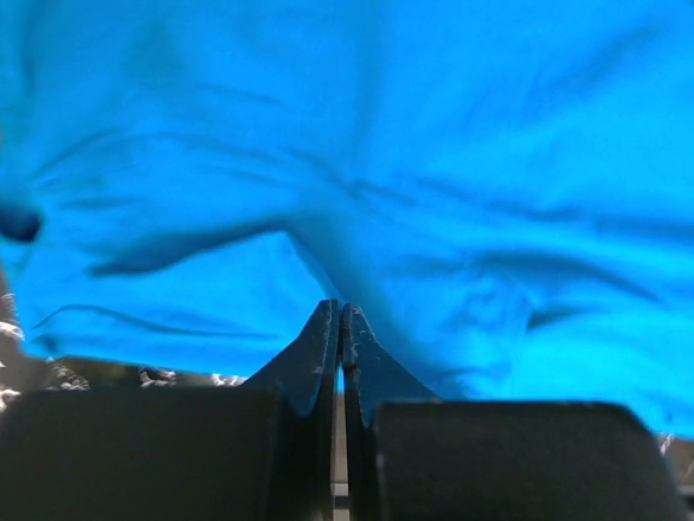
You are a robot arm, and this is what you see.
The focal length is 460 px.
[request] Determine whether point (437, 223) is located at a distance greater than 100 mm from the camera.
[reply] yep
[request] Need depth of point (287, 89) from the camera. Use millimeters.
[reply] 159 mm, roughly.
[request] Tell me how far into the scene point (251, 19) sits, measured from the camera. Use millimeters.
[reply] It's 143 mm away.
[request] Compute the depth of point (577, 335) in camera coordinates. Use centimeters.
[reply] I'd estimate 23.1 cm.
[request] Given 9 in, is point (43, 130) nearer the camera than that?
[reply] yep
